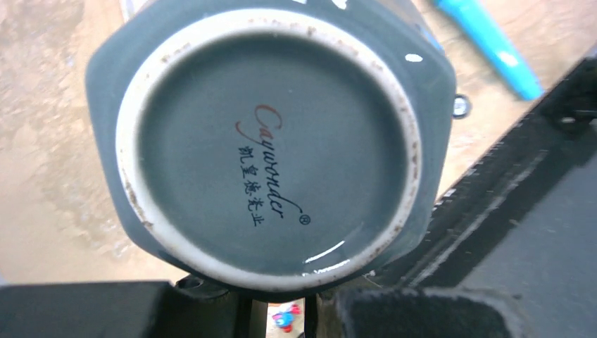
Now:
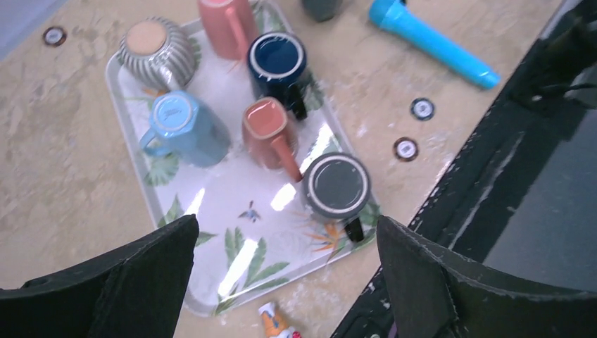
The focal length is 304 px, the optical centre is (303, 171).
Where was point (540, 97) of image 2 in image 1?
[570, 119]
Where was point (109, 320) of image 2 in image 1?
on the gripper
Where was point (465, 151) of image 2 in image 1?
[488, 158]
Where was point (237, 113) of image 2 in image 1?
hidden
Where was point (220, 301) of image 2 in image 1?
hidden
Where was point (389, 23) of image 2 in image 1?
[448, 4]
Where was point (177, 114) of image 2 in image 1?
hidden
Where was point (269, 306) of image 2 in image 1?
hidden
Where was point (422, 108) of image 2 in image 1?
[458, 106]
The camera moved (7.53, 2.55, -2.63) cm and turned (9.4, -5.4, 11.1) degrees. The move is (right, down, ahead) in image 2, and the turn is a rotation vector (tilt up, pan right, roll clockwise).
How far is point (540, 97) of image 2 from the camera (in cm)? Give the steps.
Same point in image 1: (570, 119)
Lens distortion: small
Without the rotation = (570, 119) rotated by (-9.4, 5.4, -11.1) degrees = (604, 111)
Parallax in x = 604 - 540 = 64 px
Pixels from centre = 604 - 303 = 301 px
Depth = (focal length × move right - pixels from centre × move ahead) / parallax = (304 × 7.53 - 301 × (-2.63)) / 64 = (2289.12 - (-791.63)) / 64 = 3080.75 / 64 = 48.1 cm
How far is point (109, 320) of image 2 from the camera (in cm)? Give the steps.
Same point in image 1: it moves with the camera, so can't triangulate
Depth ≈ 7.8 cm
